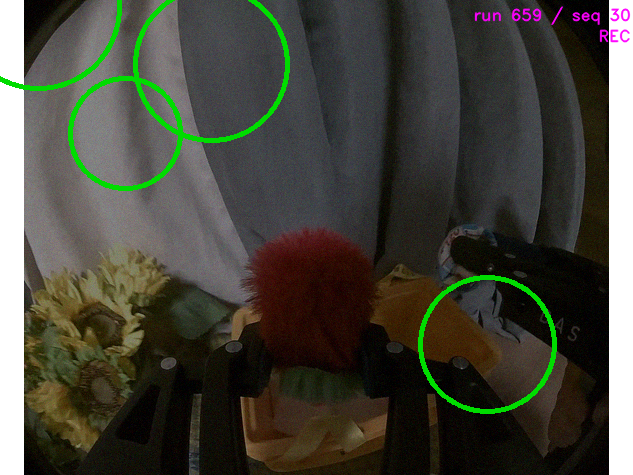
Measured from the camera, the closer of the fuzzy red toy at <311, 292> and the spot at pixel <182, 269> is the fuzzy red toy at <311, 292>.
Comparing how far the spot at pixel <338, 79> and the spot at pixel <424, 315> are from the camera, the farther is the spot at pixel <424, 315>.
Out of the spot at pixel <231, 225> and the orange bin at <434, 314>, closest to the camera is the orange bin at <434, 314>.
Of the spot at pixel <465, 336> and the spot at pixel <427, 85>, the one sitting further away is the spot at pixel <465, 336>.
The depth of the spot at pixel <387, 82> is 8.1in.
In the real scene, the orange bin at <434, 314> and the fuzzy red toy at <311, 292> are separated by 11.0in, point to point.
